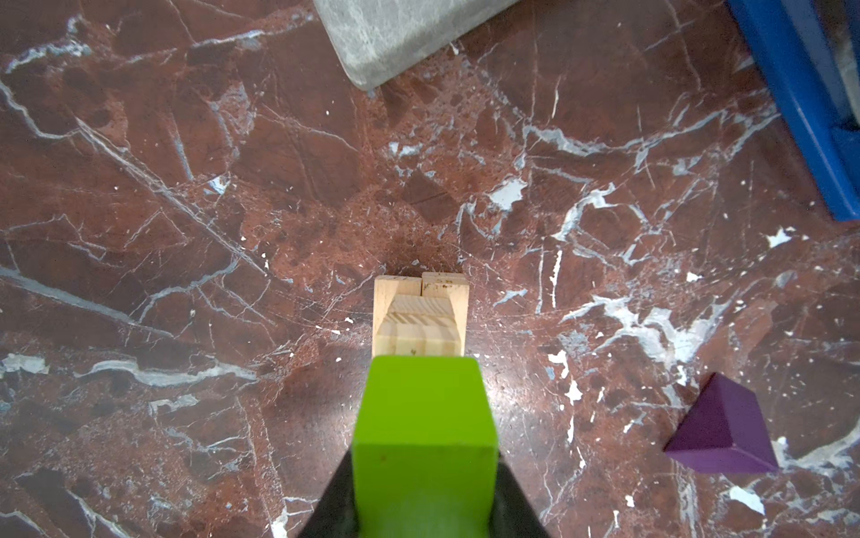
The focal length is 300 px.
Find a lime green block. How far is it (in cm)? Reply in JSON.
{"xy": [425, 441], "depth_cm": 6.1}
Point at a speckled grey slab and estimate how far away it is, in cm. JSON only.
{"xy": [383, 34], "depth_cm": 13.8}
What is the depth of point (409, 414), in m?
0.067
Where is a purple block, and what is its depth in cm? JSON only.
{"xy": [721, 440], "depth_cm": 16.9}
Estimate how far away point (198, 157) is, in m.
0.183
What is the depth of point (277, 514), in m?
0.214
